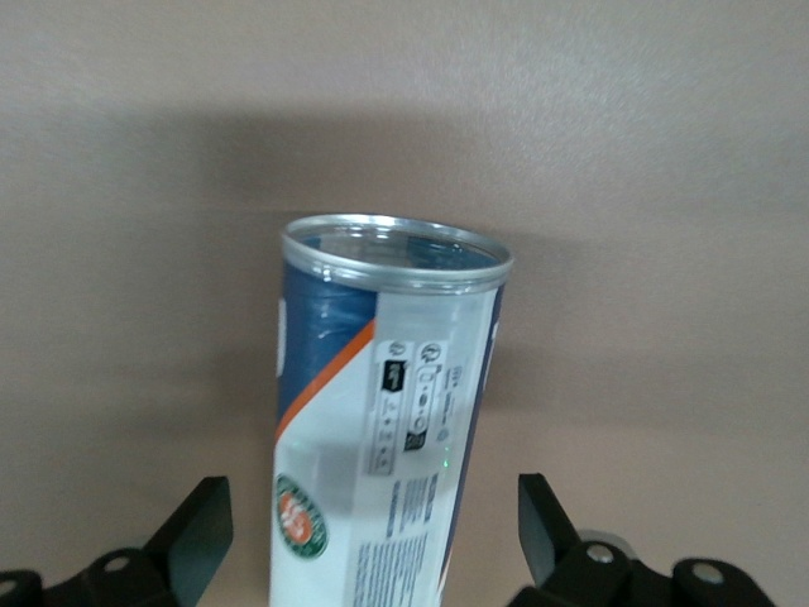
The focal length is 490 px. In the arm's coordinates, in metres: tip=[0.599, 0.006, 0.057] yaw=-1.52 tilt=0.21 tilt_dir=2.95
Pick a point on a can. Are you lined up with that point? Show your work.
Can: pixel (378, 416)
Where the gripper would land: (375, 483)
Offset right in the picture ~ 0.004 m
Offset up in the picture ~ 0.032 m
Picture right, in the arm's axes = (cos(yaw), sin(yaw)) = (cos(-1.52), sin(-1.52)) = (0.051, -0.999)
Picture up, in the arm's axes = (-sin(yaw), cos(yaw)) = (0.999, 0.051)
Move = offset right * picture right + offset up * picture up = 0.004 * (0.051, -0.999) + 0.032 * (0.999, 0.051) = (0.032, -0.002) m
Target = tip + move = (0.599, 0.006) + (0.032, -0.002) = (0.631, 0.004) m
Length of the move = sqrt(0.032**2 + (-0.002)**2) = 0.032 m
Lined up (within 0.02 m)? 0.032 >= 0.02, so no
